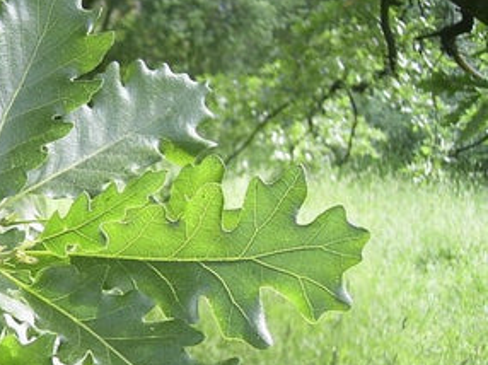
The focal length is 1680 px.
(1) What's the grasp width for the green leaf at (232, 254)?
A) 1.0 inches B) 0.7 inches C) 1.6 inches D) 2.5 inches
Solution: D)
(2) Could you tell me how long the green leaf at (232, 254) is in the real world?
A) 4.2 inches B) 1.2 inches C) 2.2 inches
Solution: A)
